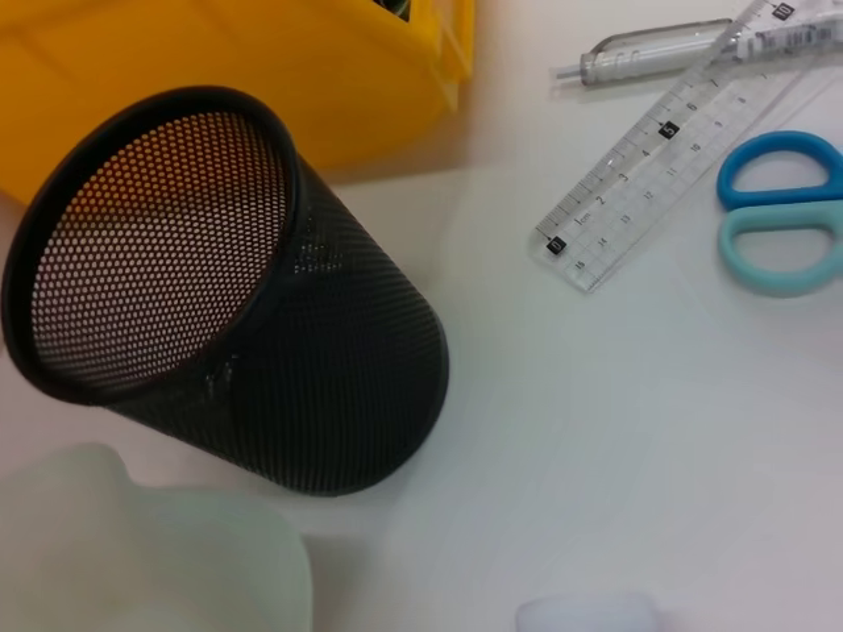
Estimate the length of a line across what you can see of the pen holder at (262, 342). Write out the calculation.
Physical size ~ 12.6 cm
Edges: (33, 201), (448, 361)
Apparent size = sqrt((448 - 33)**2 + (361 - 201)**2) = 445 px
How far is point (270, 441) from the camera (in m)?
0.206
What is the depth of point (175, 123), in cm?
21.1
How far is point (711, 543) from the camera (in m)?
0.211
